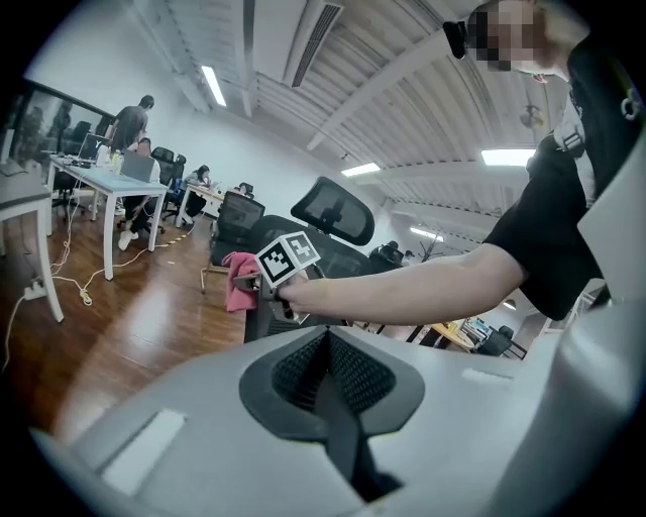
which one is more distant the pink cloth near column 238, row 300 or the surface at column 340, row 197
surface at column 340, row 197

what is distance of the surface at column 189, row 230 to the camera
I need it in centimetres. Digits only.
212.1

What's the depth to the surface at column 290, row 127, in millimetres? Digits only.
3001

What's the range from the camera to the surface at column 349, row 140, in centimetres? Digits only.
272.3

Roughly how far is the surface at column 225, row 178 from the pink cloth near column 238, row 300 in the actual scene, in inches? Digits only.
152.5

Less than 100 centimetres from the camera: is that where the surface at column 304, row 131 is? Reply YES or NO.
NO

